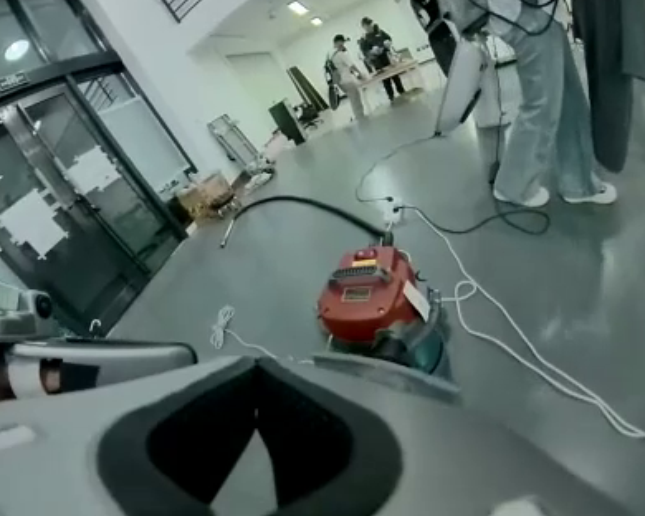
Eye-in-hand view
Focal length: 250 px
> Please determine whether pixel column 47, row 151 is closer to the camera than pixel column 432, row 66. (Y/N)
Y
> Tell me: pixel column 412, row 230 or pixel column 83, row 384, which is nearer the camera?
Pixel column 83, row 384
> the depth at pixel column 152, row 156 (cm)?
Approximately 249 cm
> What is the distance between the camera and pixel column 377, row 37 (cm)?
Approximately 328 cm
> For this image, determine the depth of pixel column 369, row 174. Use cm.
Approximately 200 cm
